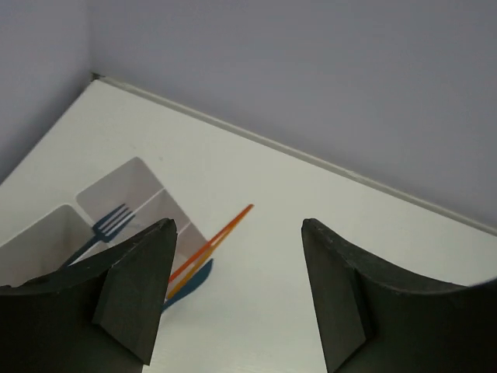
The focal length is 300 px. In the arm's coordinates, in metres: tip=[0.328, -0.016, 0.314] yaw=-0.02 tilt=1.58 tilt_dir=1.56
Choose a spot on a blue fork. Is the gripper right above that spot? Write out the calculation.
Blue fork: at (108, 225)
Where the gripper would land: (161, 352)
Error right in the image ≈ -0.084 m
Error up in the image ≈ 0.081 m
Image right, in the arm's axes = (cos(yaw), sin(yaw)) = (cos(-0.02), sin(-0.02)) = (1.000, -0.020)
Image up, in the arm's axes = (-sin(yaw), cos(yaw)) = (0.020, 1.000)
Move = error right × image right + error up × image up = -0.084 × (1.000, -0.020) + 0.081 × (0.020, 1.000) = (-0.082, 0.083) m
Goal = tip + move = (0.328, -0.016) + (-0.082, 0.083) = (0.246, 0.067) m
Distance to move = √((-0.082)² + 0.083²) = 0.117 m
Lined up (within 0.02 m)? 0.117 ≥ 0.02, so no
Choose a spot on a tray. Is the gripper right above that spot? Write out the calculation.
Tray: at (132, 175)
Where the gripper would land: (161, 352)
Error right in the image ≈ -0.080 m
Error up in the image ≈ 0.171 m
Image right, in the arm's axes = (cos(yaw), sin(yaw)) = (cos(-0.02), sin(-0.02)) = (1.000, -0.020)
Image up, in the arm's axes = (-sin(yaw), cos(yaw)) = (0.020, 1.000)
Move = error right × image right + error up × image up = -0.080 × (1.000, -0.020) + 0.171 × (0.020, 1.000) = (-0.077, 0.173) m
Goal = tip + move = (0.328, -0.016) + (-0.077, 0.173) = (0.251, 0.157) m
Distance to move = √((-0.077)² + 0.173²) = 0.189 m
Lined up (within 0.02 m)? 0.189 ≥ 0.02, so no
